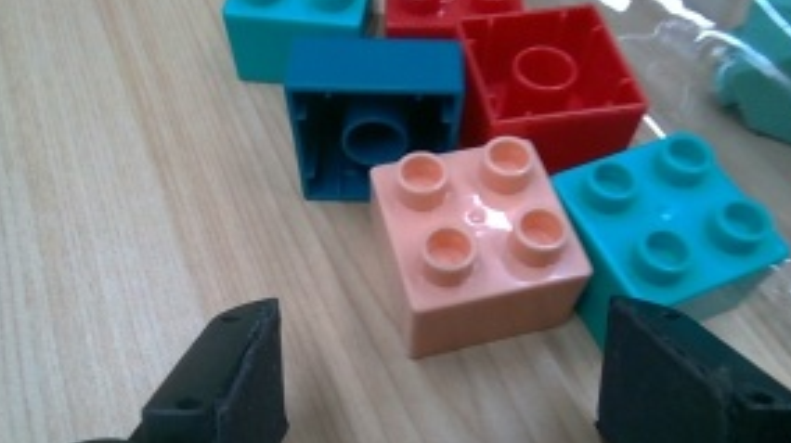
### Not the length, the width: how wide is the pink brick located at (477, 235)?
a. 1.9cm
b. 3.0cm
b

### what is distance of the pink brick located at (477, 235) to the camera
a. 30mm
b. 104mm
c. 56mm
b

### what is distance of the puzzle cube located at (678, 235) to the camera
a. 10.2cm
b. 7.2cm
a

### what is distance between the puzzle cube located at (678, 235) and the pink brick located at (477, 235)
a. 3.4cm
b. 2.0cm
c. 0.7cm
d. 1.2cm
a

